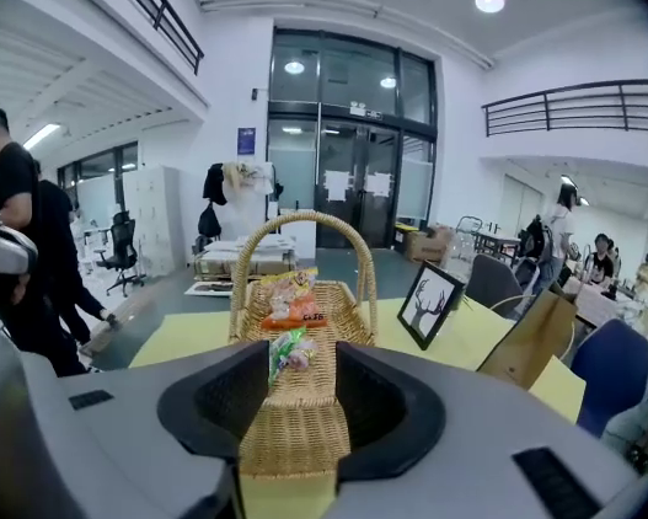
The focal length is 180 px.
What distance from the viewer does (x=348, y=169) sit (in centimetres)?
325.7

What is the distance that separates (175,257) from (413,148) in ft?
16.609

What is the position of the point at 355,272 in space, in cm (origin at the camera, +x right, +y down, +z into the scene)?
(47.5, 19.3, 275.8)

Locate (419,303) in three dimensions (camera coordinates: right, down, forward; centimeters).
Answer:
(27.8, 12.7, 51.0)

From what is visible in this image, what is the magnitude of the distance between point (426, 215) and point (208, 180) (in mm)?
4339

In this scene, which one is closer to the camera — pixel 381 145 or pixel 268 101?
pixel 268 101

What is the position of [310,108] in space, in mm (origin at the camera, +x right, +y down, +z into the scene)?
(-184, -2609, 2668)

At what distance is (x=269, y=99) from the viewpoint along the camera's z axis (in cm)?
249.8

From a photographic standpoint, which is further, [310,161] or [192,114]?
[310,161]

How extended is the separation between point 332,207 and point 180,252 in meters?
2.907

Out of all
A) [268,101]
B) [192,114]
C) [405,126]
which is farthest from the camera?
[405,126]

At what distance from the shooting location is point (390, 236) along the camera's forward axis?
382.8 centimetres

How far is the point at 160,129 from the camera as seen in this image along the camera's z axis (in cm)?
205.0

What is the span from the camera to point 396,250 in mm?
3843

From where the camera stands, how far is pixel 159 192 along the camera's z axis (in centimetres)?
208.9

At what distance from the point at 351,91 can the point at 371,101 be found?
0.456 meters

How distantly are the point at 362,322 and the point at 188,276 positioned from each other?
115.56 inches

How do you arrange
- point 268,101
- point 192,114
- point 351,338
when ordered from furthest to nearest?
point 268,101 > point 192,114 > point 351,338

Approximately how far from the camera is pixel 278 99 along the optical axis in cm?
253.7

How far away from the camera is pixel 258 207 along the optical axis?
2949mm

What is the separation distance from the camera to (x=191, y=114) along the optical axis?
1.940 metres

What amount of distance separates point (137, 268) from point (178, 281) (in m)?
1.230

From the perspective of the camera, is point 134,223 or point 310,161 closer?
point 134,223
